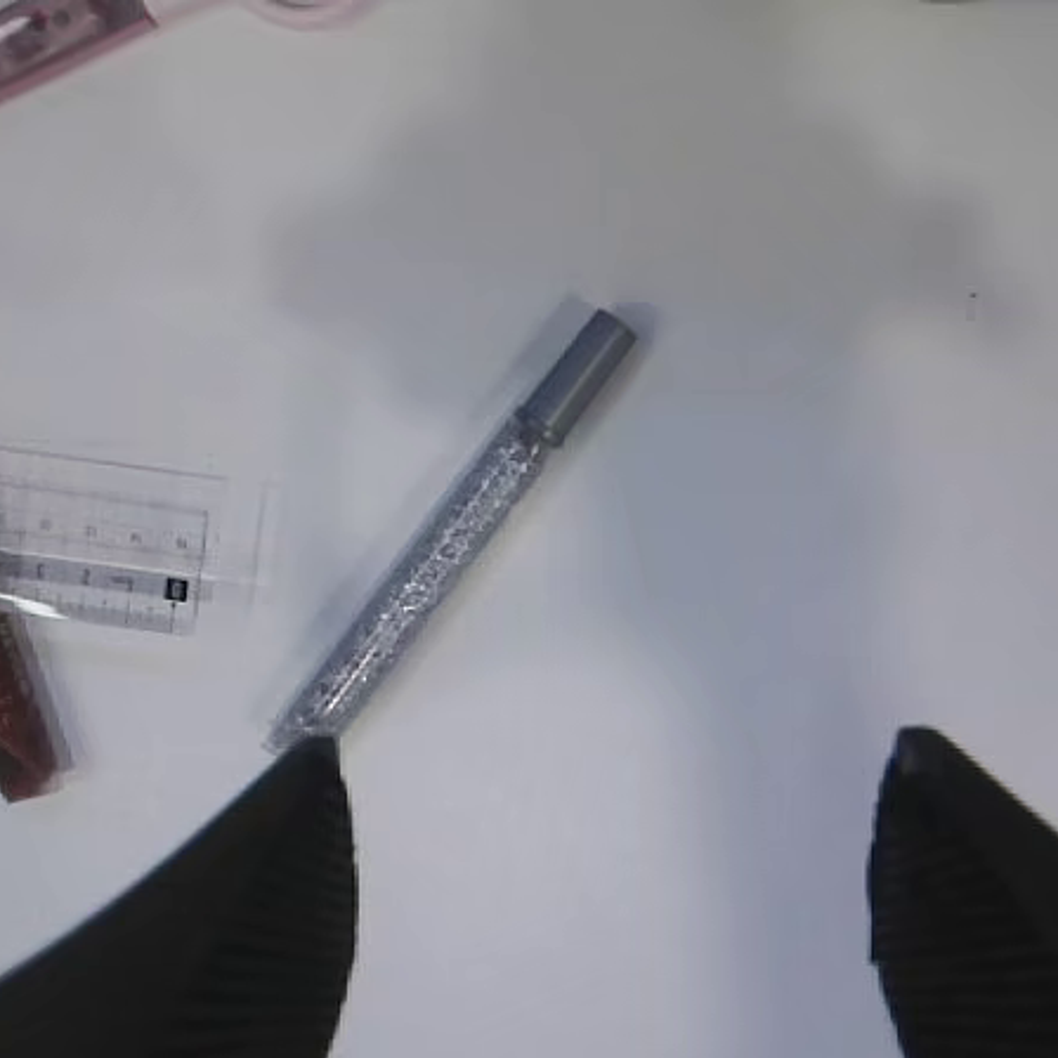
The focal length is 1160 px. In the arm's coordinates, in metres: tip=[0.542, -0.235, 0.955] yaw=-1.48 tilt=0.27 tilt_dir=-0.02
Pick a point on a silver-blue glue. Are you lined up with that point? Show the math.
Silver-blue glue: at (454, 532)
Where the gripper would land: (577, 525)
Gap right in the image ≈ -0.029 m
Gap up in the image ≈ 0.001 m
Image right, in the arm's axes = (cos(yaw), sin(yaw)) = (cos(-1.48), sin(-1.48)) = (0.091, -0.996)
Image up, in the arm's axes = (-sin(yaw), cos(yaw)) = (0.996, 0.091)
Move = gap right × image right + gap up × image up = -0.029 × (0.091, -0.996) + 0.001 × (0.996, 0.091) = (-0.002, 0.029) m
New position = tip + move = (0.542, -0.235) + (-0.002, 0.029) = (0.540, -0.206) m
Length of the move = √((-0.002)² + 0.029²) = 0.029 m
Lined up (within 0.02 m)? 0.029 ≥ 0.02, so no
